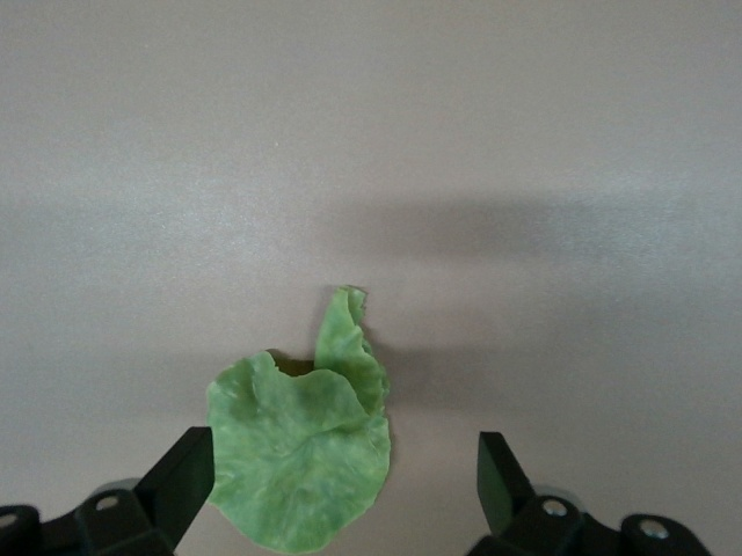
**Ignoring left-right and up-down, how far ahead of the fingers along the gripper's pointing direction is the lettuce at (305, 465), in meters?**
0.08 m

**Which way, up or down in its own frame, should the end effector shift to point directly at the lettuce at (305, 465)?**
down

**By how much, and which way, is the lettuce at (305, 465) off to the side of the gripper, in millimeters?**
28 mm left

